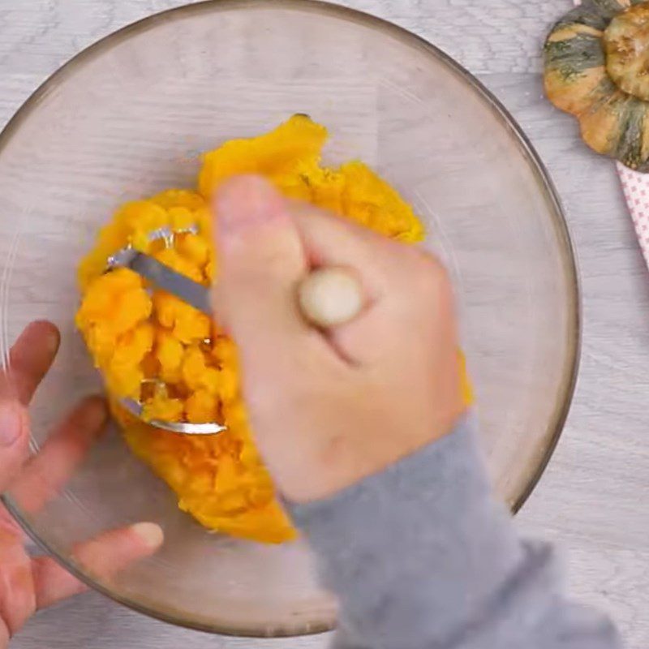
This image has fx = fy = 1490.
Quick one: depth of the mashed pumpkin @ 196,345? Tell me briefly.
Around 0.631 m.
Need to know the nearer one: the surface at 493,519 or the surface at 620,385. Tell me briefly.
the surface at 493,519
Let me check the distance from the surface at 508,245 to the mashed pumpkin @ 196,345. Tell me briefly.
Best guess: 0.146 m.
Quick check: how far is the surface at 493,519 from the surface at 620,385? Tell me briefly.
It comes to 0.226 m.
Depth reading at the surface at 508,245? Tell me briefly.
Maybe 0.662 m.
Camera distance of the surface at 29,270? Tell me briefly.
I'd estimate 0.652 m.
